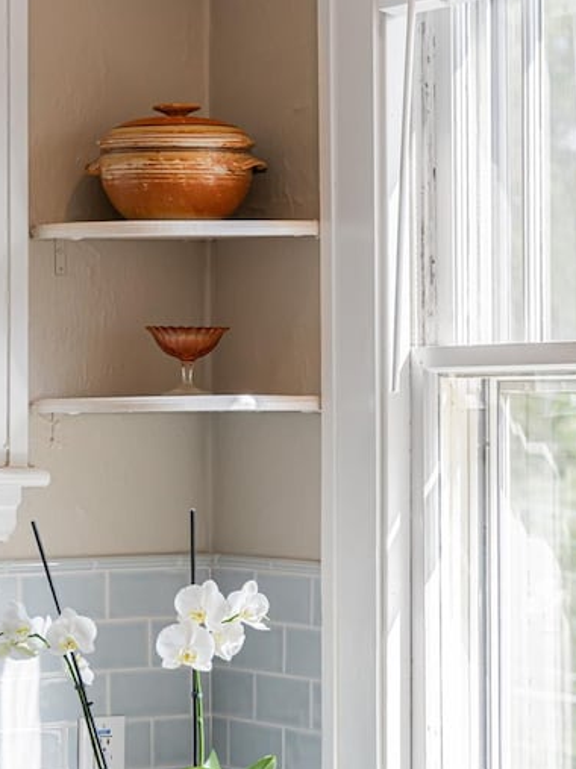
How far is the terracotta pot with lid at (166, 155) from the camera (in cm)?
295.9
